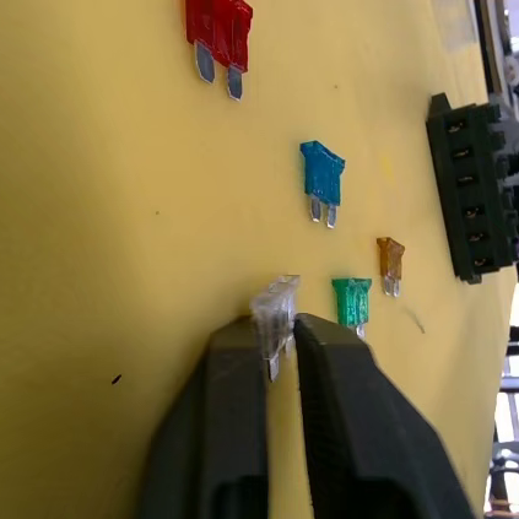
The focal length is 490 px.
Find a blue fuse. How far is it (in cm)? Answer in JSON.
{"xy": [323, 165], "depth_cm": 13.1}
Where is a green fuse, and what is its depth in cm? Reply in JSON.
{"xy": [350, 288], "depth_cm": 13.5}
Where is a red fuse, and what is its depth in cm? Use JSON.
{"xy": [217, 23], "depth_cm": 9.7}
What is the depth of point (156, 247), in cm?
7.8
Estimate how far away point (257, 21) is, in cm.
11.7
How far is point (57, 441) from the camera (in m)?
0.06
